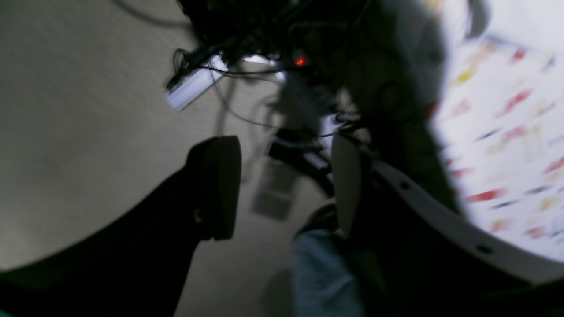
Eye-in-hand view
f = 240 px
Input: Is it the case that the spot at pixel (489,28) is closer to the camera than the spot at pixel (560,152)?
Output: Yes
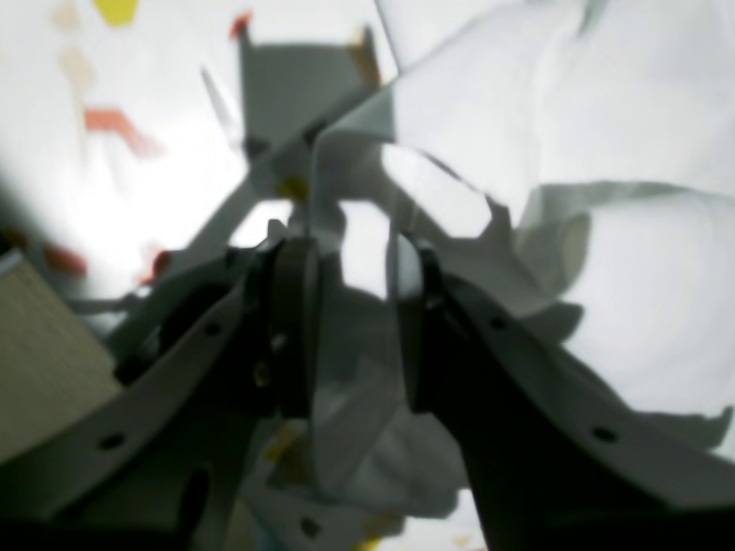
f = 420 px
Input: Is it the case that the spot at pixel (124,264) is closer to the camera than the spot at pixel (479,324)?
Output: No
